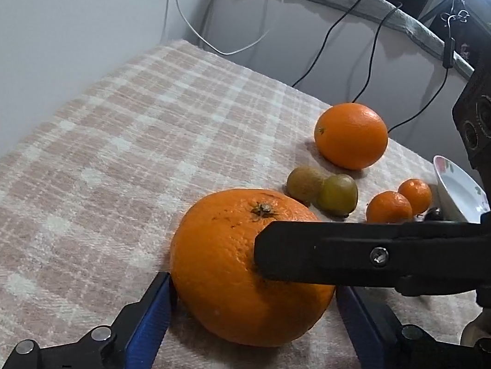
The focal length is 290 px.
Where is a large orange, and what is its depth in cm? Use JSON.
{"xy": [244, 279], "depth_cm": 9.0}
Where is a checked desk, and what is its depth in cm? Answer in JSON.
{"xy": [87, 154], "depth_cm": 15.8}
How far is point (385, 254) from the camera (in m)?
0.07
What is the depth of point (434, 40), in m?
0.41
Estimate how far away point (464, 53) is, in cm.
92.8
